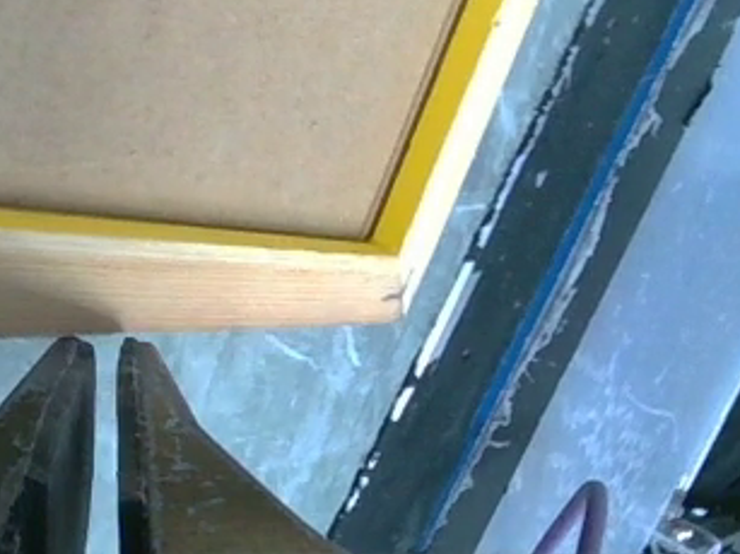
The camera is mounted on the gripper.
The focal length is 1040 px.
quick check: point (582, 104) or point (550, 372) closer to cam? point (582, 104)
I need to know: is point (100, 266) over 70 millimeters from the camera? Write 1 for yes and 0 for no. 1
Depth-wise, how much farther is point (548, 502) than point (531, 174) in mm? 167
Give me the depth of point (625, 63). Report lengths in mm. 322
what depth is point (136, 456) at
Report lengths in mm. 96
